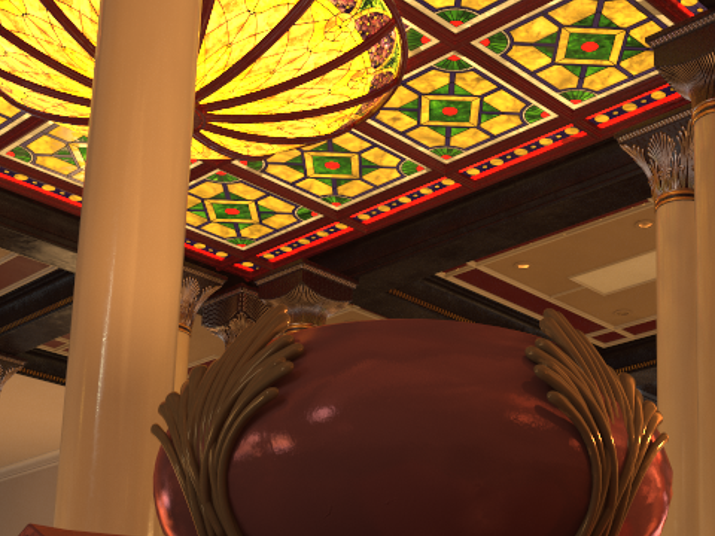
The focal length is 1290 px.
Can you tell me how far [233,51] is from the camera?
826cm

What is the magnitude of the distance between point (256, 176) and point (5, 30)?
2784 mm

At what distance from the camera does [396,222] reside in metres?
11.4

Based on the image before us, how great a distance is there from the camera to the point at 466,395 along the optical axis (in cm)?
62

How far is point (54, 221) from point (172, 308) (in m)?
7.27

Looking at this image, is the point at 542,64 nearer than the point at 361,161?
Yes

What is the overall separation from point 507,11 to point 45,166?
13.6 feet

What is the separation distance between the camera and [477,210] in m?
10.9

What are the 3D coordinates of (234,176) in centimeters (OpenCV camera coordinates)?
(-97, -69, 1082)

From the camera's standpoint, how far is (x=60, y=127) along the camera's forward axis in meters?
10.2

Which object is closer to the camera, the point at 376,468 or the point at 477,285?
the point at 376,468

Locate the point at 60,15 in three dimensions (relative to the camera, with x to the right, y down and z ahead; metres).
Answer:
(-1.71, -1.40, 8.12)

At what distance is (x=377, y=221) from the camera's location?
11.4 metres

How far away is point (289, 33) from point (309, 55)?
24 cm

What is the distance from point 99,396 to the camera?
4.28 metres

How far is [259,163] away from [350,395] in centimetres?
1003

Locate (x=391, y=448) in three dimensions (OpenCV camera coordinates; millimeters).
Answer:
(16, 84, 607)

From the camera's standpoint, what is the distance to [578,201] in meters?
10.3

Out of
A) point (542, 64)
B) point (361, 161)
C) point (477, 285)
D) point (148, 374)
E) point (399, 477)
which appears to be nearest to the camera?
point (399, 477)

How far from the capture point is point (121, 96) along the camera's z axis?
4701 mm

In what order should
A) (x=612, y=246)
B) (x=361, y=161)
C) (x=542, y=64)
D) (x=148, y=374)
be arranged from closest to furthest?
(x=148, y=374) < (x=542, y=64) < (x=361, y=161) < (x=612, y=246)

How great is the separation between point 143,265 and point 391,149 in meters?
5.94

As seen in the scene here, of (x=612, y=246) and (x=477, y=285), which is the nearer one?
(x=612, y=246)
